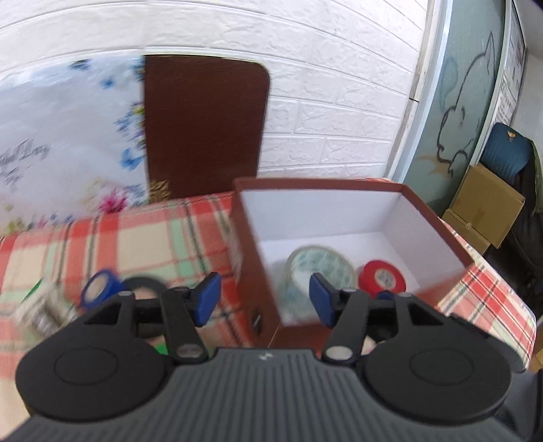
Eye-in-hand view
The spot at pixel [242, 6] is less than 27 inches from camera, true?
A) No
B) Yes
B
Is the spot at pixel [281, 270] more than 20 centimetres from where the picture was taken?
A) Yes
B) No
A
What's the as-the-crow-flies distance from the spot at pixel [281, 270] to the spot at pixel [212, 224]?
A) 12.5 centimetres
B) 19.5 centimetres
A
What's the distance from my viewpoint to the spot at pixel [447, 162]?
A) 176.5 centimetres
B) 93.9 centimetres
B
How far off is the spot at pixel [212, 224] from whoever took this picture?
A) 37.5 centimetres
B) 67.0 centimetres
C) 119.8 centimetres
A
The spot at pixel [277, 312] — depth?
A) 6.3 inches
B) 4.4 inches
A
